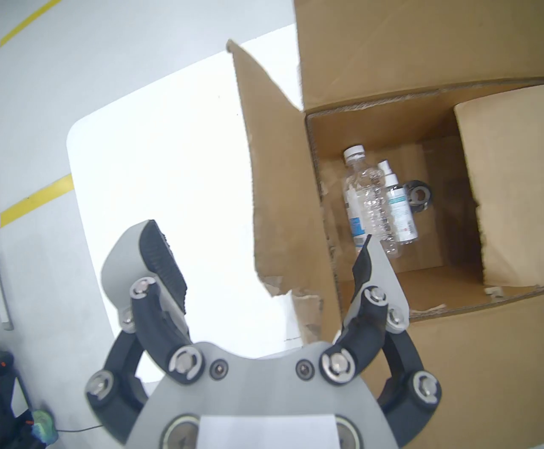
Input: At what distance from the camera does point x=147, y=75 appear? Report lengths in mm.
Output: 1077 millimetres from the camera.
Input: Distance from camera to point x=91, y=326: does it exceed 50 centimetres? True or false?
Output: True
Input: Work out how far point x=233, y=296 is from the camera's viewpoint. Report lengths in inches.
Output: Approximately 15.1 inches.
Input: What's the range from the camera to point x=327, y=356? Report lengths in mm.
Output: Somewhere near 57 millimetres.
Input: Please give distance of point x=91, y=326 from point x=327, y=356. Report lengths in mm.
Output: It comes to 1499 millimetres.
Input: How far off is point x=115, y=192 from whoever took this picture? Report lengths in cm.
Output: That's 41.5 centimetres.
